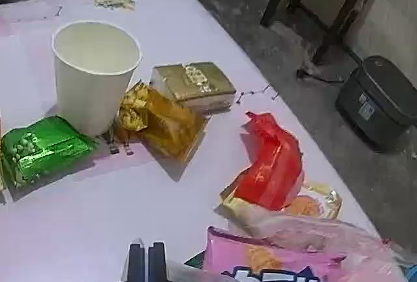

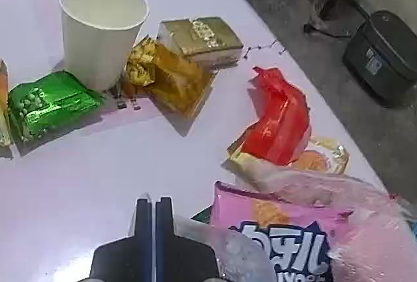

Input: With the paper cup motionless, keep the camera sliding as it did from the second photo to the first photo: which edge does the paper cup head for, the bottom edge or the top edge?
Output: the bottom edge
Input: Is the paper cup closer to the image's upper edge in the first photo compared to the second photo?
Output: no
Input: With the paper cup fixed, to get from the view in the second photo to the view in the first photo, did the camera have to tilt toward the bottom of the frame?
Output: no
